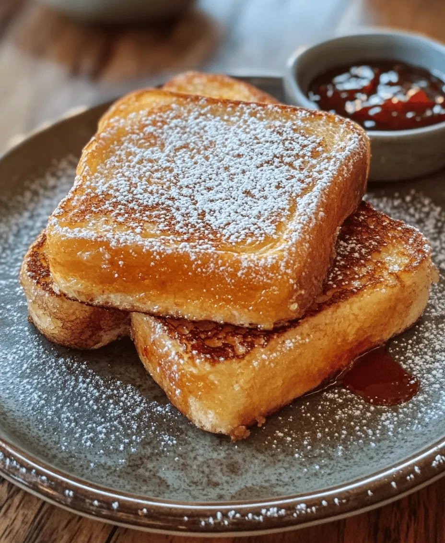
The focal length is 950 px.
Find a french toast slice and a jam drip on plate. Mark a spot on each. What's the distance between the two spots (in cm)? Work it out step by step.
French toast slice: at (206, 208), depth: about 30.8 cm
Jam drip on plate: at (379, 379), depth: about 31.0 cm
Gap across the image: about 7.9 cm
Depth gap = 31.0 - 30.8 = 0.2 cm
Straight-line distance = sqrt(gap across the image^2 + depth gap^2) = sqrt(7.9^2 + 0.2^2) = 7.9 cm
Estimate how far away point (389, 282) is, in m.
0.31
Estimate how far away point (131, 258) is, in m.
0.29
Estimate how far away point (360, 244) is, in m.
0.33
